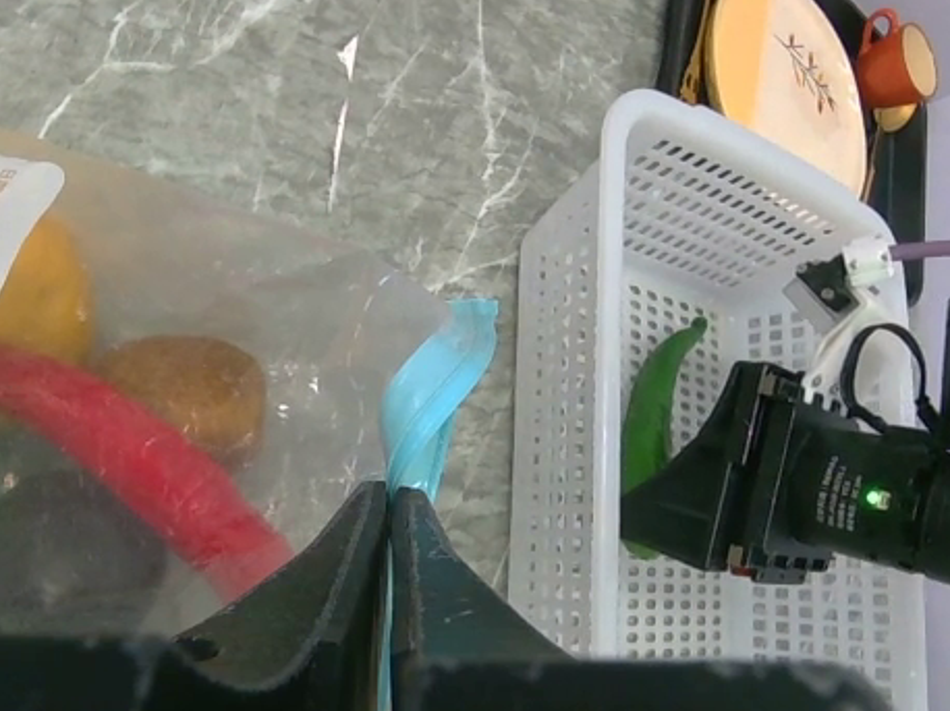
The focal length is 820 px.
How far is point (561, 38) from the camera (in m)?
0.50
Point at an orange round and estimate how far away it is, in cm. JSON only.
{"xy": [42, 309], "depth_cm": 29.0}
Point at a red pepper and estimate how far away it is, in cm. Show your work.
Pixel: (166, 479)
Endpoints: (108, 488), (163, 423)
Apparent size = √((163 − 108)² + (488 − 423)²) = 85 px
Physical size ≈ 2.8 cm
Depth = focal length × physical size / apparent size = 820 × 2.8 / 85 = 27.0 cm
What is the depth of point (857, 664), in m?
0.47
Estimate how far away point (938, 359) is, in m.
0.76
